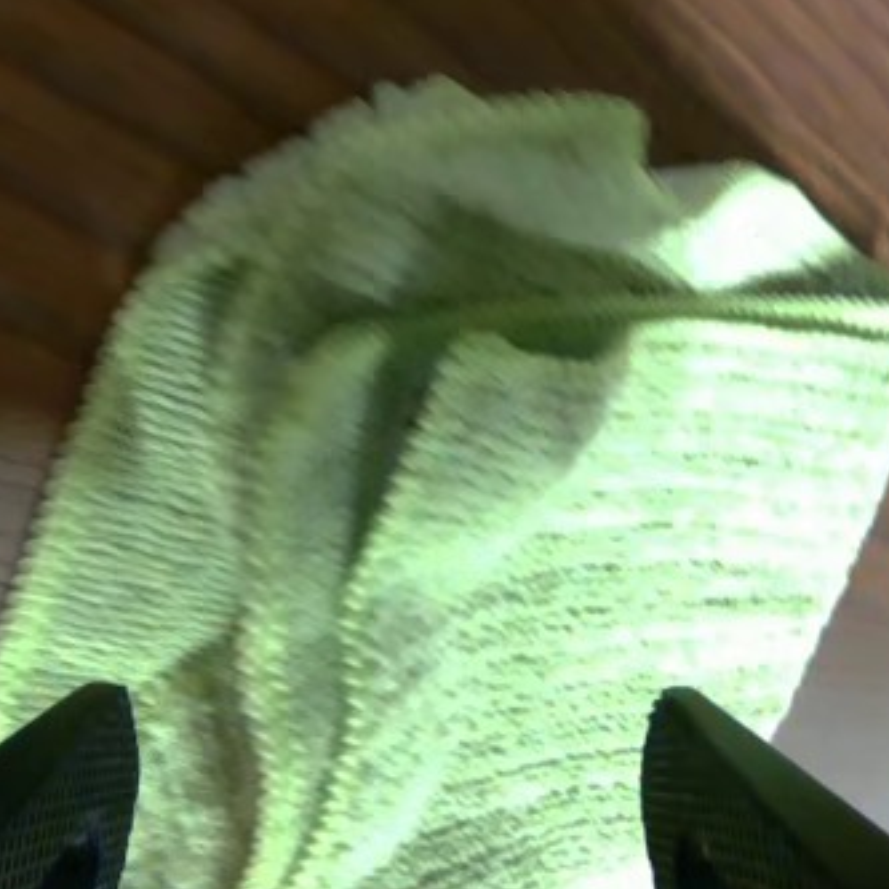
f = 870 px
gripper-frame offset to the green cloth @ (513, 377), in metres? Right 0.019 m; up 0.024 m; forward 0.040 m
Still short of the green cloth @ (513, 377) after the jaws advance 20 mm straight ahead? Yes
